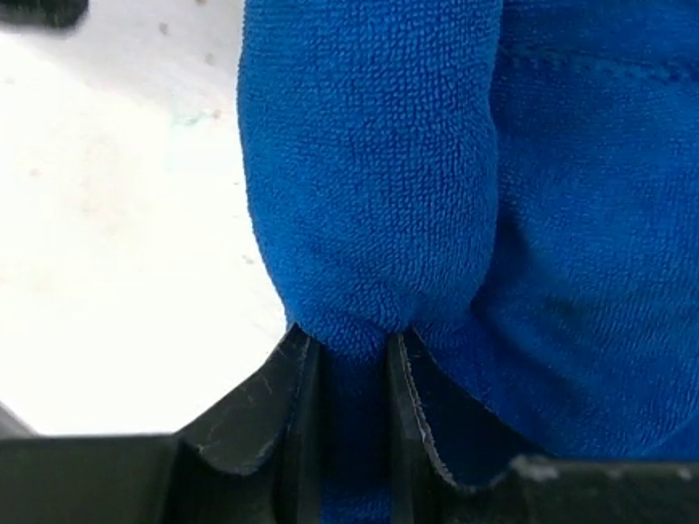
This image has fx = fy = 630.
Prompt: camera to point (x=89, y=415) distance pls
Answer in a sentence.
Response: The depth is 24.2 centimetres.

Prompt: camera to point (x=678, y=354) distance pls
Answer in a sentence.
Response: The depth is 13.3 centimetres.

Prompt: camera to point (x=251, y=4) distance pls
Answer in a sentence.
Response: The depth is 11.3 centimetres.

Prompt: camera to point (x=73, y=95) distance pls
Answer in a sentence.
Response: The depth is 20.5 centimetres.

Prompt: camera to point (x=359, y=208) distance pls
Answer in a sentence.
Response: The depth is 11.4 centimetres.

